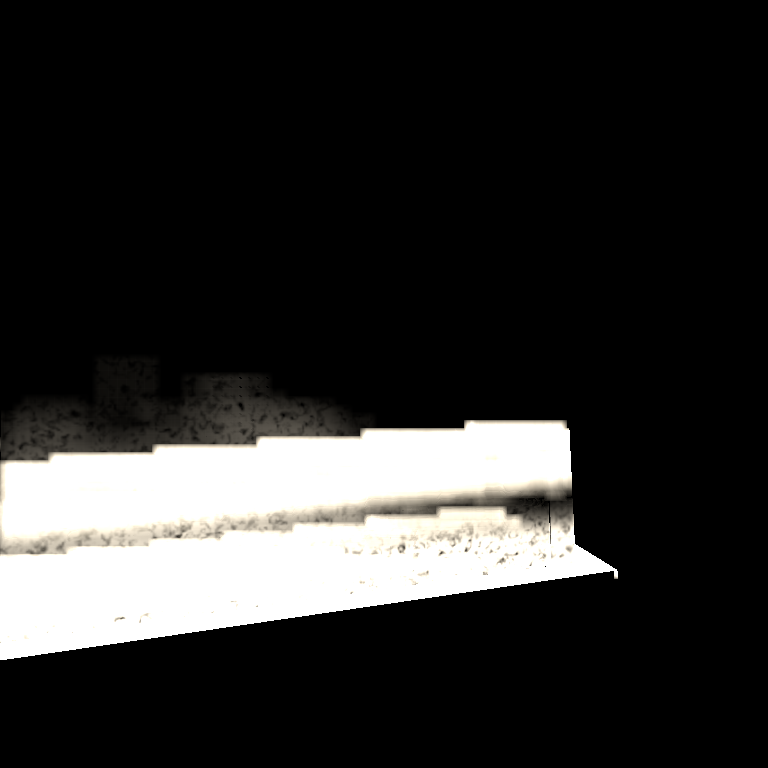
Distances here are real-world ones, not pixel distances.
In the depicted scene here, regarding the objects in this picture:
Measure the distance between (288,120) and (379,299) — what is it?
0.663m

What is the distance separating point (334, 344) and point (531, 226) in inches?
33.50

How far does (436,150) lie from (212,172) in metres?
0.767

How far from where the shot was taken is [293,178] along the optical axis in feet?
4.675

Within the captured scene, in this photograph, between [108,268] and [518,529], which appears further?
[518,529]

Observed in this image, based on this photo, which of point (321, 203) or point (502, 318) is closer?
point (321, 203)

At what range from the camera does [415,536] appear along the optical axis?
1505mm

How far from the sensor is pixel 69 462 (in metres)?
1.317

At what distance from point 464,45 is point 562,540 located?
1844 millimetres

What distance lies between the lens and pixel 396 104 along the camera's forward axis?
1.482 meters

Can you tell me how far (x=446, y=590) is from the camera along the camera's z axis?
1.453 metres

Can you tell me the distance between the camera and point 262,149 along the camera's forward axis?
1407mm

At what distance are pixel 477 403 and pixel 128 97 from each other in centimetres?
151.4

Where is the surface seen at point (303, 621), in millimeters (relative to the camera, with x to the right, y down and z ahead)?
(-254, 750, 1342)

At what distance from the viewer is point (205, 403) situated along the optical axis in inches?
54.45

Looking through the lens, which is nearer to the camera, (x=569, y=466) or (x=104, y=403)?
(x=104, y=403)

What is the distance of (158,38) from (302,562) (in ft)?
5.777

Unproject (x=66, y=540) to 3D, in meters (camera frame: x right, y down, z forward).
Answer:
(-0.984, 0.485, 1.317)

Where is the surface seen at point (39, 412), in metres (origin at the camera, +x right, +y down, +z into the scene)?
(-1.055, 0.087, 1.302)

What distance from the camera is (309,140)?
1.433 m

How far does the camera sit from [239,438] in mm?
1402
